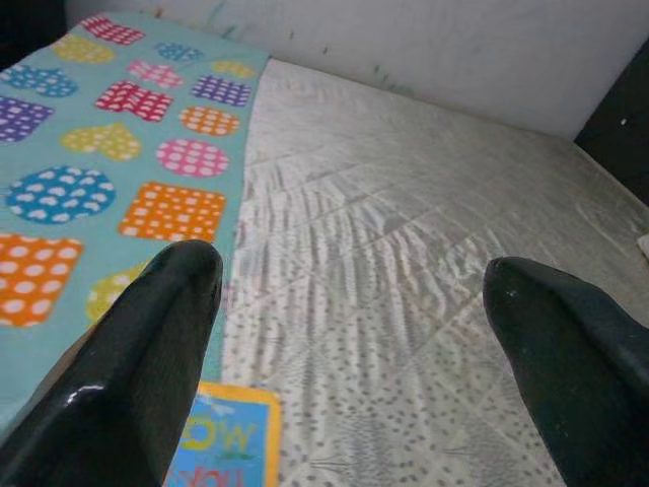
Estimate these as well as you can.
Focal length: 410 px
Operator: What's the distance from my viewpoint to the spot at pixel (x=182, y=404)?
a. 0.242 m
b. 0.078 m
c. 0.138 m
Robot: b
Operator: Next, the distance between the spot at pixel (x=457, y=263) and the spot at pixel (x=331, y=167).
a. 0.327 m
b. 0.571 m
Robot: a
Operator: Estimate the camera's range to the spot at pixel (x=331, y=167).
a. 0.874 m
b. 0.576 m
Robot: a
